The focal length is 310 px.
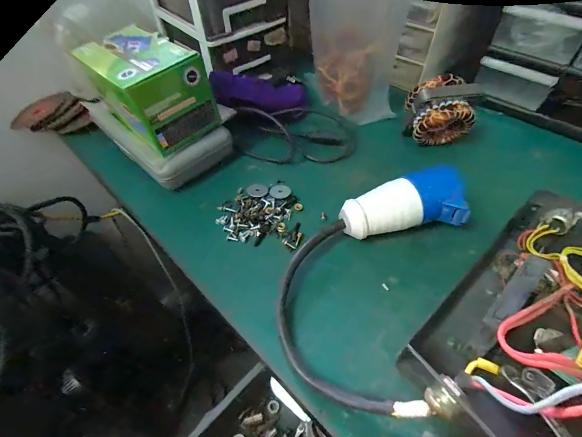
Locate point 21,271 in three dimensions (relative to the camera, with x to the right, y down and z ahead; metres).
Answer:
(-0.450, 0.088, 0.512)

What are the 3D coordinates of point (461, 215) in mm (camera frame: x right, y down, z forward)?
(196, -3, 351)

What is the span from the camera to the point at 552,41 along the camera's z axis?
44.8cm

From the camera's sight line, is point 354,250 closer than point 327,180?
Yes

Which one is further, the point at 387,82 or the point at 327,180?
the point at 387,82

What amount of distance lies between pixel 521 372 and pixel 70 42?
758 mm

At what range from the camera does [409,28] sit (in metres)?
0.507

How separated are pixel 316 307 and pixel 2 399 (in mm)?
388

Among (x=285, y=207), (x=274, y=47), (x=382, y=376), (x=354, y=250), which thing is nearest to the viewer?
(x=382, y=376)

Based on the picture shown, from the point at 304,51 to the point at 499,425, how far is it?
0.656 m

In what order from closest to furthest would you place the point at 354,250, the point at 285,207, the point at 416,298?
the point at 416,298 → the point at 354,250 → the point at 285,207

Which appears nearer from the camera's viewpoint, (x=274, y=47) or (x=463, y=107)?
(x=463, y=107)

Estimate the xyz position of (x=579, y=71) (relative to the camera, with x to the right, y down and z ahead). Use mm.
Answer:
(422, -215, 449)

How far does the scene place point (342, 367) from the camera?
0.295 metres

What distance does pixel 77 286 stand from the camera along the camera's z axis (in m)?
0.591

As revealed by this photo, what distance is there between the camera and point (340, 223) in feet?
1.181

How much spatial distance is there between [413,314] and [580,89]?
1.453 ft

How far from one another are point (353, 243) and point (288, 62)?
45.0 cm

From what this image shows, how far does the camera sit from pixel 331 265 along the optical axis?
0.350 metres

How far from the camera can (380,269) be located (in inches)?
13.87

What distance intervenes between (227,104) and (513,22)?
0.446 m

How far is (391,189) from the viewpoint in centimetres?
35.6

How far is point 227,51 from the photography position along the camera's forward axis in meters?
0.544
